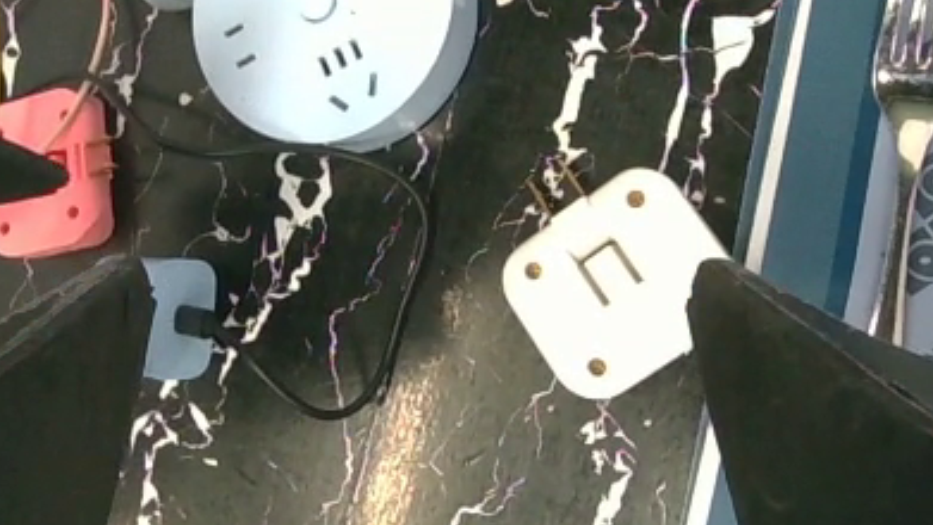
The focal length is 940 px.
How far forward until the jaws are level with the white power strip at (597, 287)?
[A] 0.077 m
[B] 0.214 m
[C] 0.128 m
[A]

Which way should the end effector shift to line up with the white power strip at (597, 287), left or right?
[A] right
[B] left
[A]

